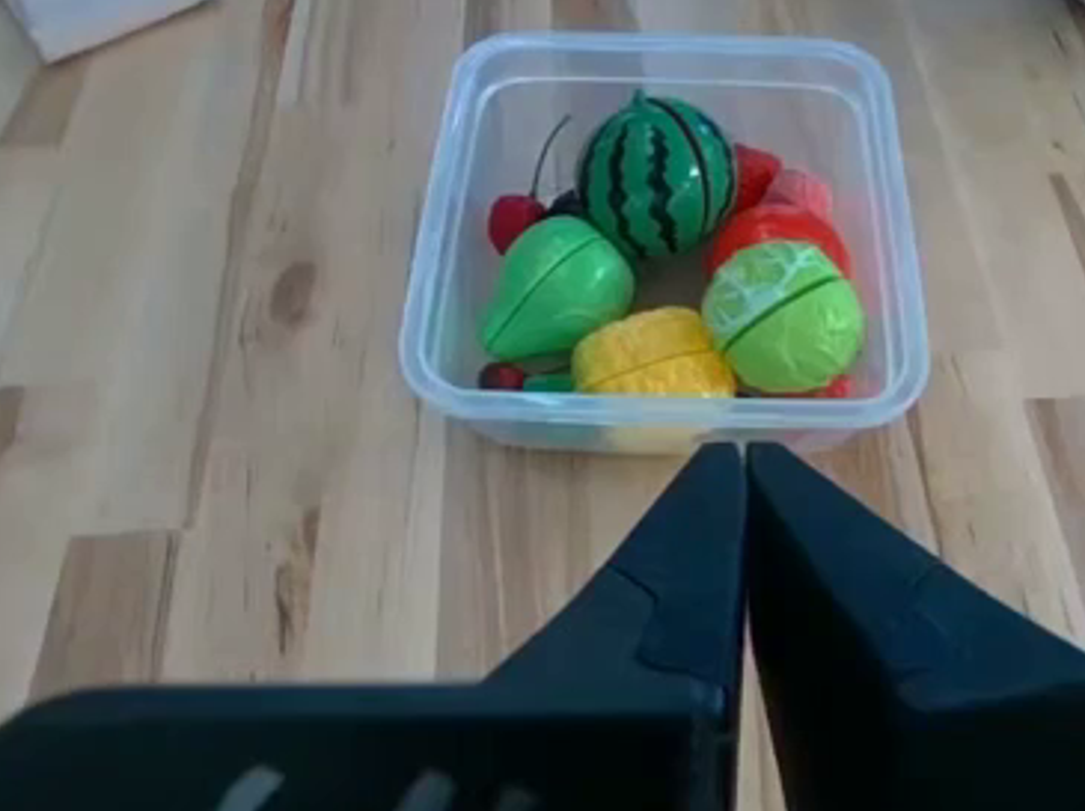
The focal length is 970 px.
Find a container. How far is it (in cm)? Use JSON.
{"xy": [798, 93], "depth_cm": 39.1}
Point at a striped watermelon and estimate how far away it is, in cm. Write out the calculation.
Position in the image: (658, 155)
Edges: (604, 123), (712, 230)
Span in the image = √((712 - 604)² + (230 - 123)²) = 152 px
Actual span ≈ 6.1 cm
Distance from the camera = focal length × actual span / span in the image = 970 × 6.1 / 152 = 38.9 cm
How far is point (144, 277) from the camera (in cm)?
40.0
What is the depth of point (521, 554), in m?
0.34
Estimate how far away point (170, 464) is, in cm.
35.5
